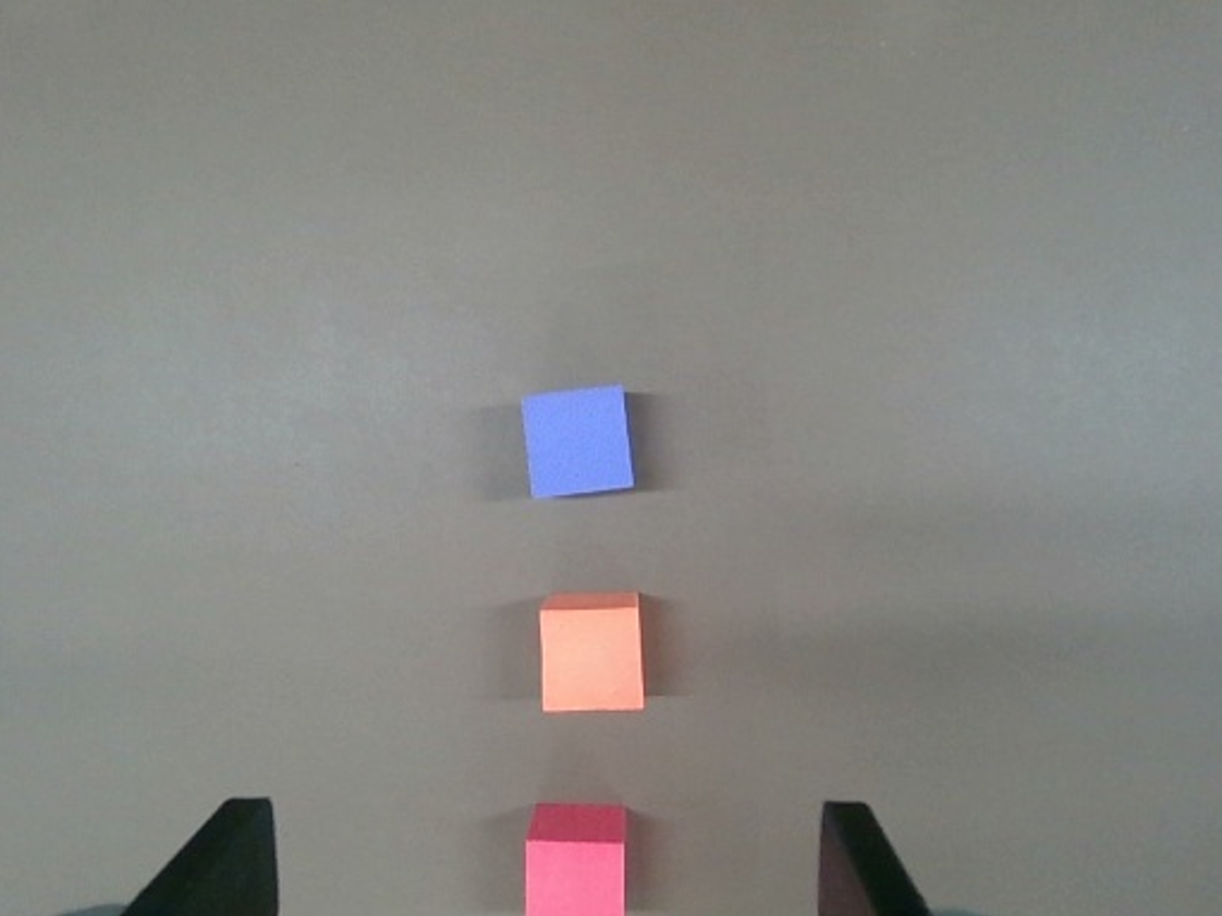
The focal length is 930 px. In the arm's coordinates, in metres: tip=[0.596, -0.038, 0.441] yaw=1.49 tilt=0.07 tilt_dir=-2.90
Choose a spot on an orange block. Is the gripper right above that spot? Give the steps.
Orange block: at (589, 632)
Going straight down, the gripper lands at: (606, 582)
Offset right in the picture ~ -0.009 m
Offset up in the picture ~ -0.023 m
Picture right, in the arm's axes = (cos(yaw), sin(yaw)) = (cos(1.49), sin(1.49)) = (0.081, 0.997)
Picture up, in the arm's axes = (-sin(yaw), cos(yaw)) = (-0.997, 0.081)
Move = offset right * picture right + offset up * picture up = -0.009 * (0.081, 0.997) + (-0.023) * (-0.997, 0.081) = (0.022, -0.011) m
Target = tip + move = (0.596, -0.038) + (0.022, -0.011) = (0.618, -0.049) m
Length of the move = sqrt(0.022**2 + (-0.011)**2) = 0.025 m
Lined up (within 0.02 m)? 0.025 >= 0.02, so no
